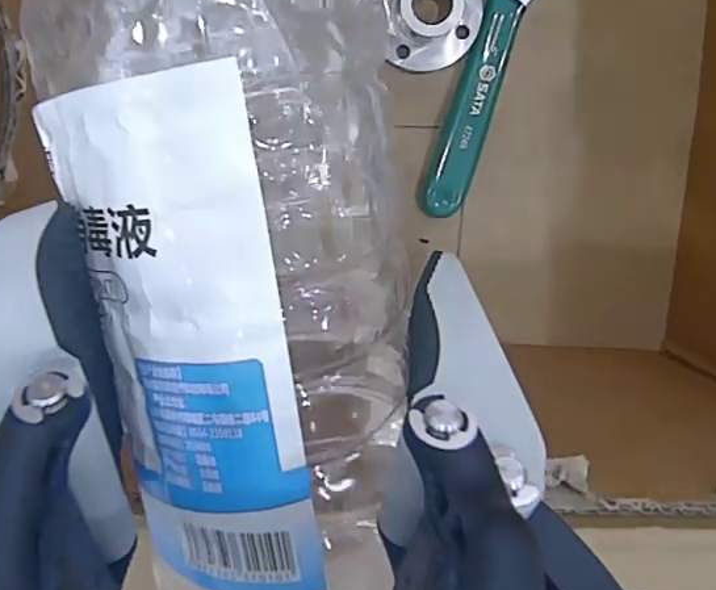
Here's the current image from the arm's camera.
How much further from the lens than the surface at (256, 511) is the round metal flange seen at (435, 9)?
Close to 19.6 centimeters.
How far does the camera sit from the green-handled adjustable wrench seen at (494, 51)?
Looks like 30.4 centimeters.
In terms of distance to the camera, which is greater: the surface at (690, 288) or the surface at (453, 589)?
The farther one is the surface at (690, 288).
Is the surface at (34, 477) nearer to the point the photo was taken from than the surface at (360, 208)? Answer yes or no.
yes
